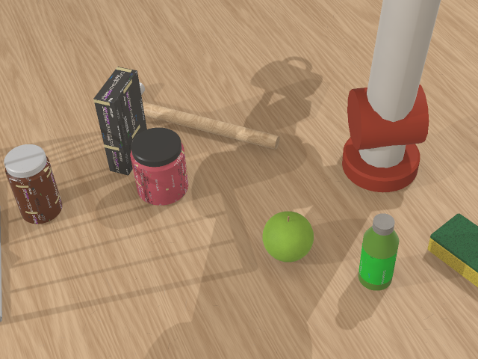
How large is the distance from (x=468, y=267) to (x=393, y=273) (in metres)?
0.112

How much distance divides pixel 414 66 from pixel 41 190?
60.5cm

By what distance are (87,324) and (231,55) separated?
0.675 m

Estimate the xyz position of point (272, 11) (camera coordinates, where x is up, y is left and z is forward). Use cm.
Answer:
(37.0, -7.5, 164.7)

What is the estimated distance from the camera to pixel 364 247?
1.080m

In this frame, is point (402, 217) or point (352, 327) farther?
point (402, 217)

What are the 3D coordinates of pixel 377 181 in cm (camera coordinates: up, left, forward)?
(-0.3, -23.0, 124.0)

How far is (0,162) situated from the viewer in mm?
1346

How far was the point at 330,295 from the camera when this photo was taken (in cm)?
112.1

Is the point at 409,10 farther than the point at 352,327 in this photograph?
No

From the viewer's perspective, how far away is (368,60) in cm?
151.3

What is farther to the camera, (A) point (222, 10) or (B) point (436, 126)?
(A) point (222, 10)

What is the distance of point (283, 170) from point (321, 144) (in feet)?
0.314

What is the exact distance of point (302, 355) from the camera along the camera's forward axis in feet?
3.454

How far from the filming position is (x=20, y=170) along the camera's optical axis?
1.151m

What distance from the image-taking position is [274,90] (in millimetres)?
1458

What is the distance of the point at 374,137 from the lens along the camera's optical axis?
1.184 meters
